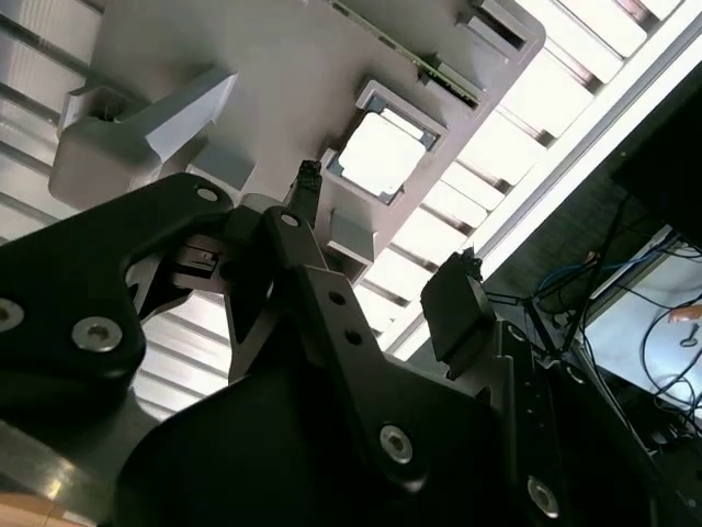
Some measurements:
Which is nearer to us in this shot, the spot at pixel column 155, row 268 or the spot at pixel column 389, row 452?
The spot at pixel column 389, row 452

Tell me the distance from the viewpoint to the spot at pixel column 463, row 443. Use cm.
7.6 cm

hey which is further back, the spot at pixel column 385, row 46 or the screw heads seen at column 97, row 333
The spot at pixel column 385, row 46

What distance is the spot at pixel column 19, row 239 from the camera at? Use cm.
7.1 cm

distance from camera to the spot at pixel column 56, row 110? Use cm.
27.6 cm

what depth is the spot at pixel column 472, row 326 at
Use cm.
12.4 cm

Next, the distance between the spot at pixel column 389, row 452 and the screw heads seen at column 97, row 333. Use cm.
4.6 cm

